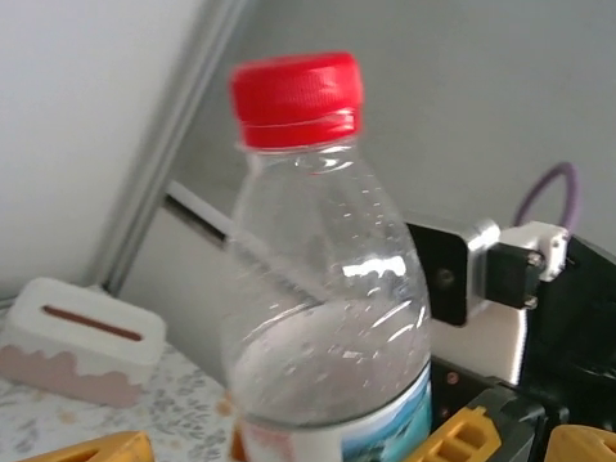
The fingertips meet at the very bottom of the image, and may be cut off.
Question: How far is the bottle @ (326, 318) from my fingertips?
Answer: 4.5 centimeters.

